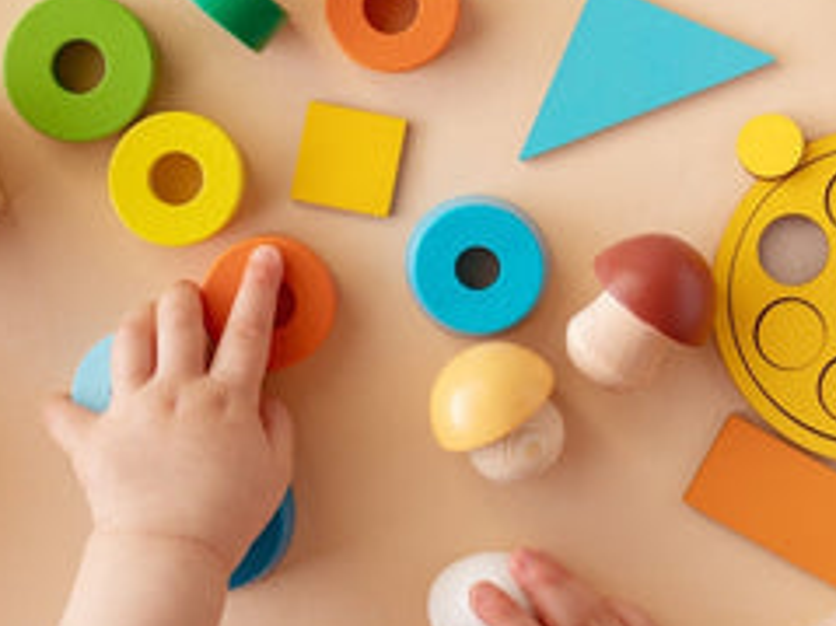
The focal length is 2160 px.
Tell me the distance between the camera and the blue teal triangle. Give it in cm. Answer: 69.8 cm.
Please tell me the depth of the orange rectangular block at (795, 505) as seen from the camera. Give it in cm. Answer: 69.7 cm.
